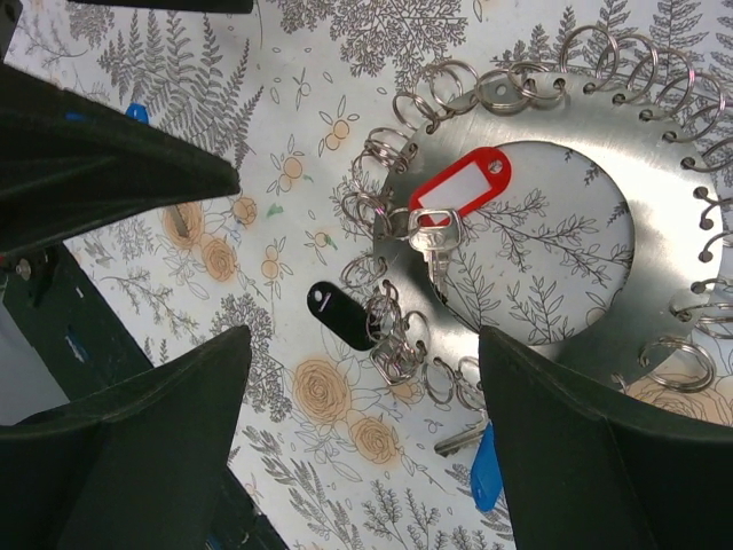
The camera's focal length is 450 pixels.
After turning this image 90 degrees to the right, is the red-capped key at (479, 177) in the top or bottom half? bottom
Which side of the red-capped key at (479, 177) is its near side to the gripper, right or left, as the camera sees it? left
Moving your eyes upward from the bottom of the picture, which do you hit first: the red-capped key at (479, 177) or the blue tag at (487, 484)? the blue tag
